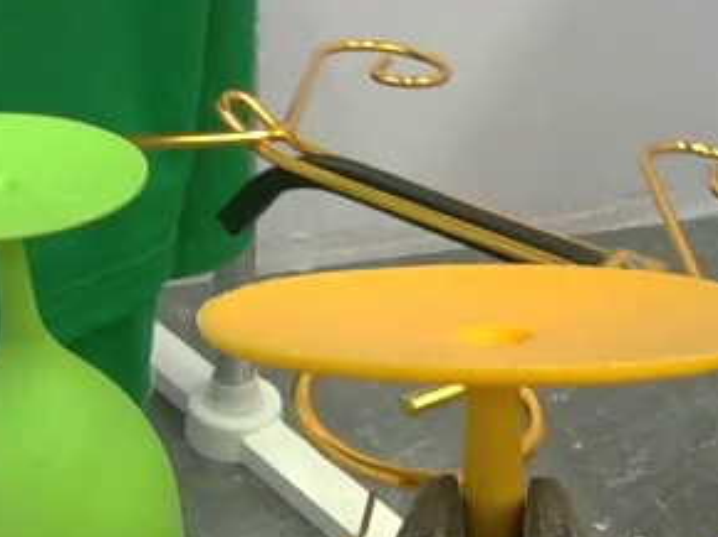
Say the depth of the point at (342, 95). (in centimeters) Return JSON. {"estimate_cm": 74.2}
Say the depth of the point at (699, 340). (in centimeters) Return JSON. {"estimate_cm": 10.9}
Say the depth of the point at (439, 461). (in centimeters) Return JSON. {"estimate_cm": 61.3}
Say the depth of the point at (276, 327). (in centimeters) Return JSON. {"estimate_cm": 11.8}
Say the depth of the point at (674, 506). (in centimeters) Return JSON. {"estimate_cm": 59.1}
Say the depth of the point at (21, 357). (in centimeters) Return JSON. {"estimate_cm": 29.6}
